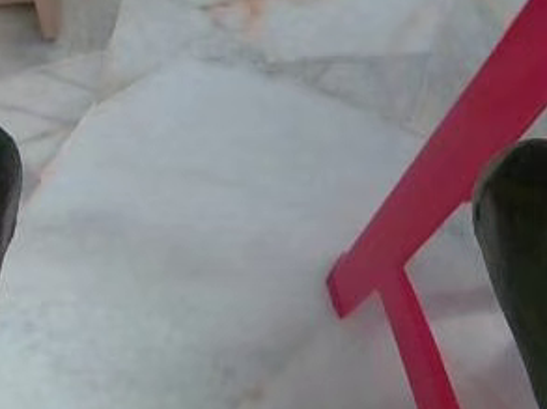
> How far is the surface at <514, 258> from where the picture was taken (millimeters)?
~97 millimeters
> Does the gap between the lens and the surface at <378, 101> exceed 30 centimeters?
Yes
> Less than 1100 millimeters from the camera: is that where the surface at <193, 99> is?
Yes
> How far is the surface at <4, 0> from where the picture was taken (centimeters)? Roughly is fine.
~78 centimeters
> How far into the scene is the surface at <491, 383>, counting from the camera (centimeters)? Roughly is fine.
~66 centimeters
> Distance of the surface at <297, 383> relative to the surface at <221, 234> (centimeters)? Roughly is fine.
~15 centimeters
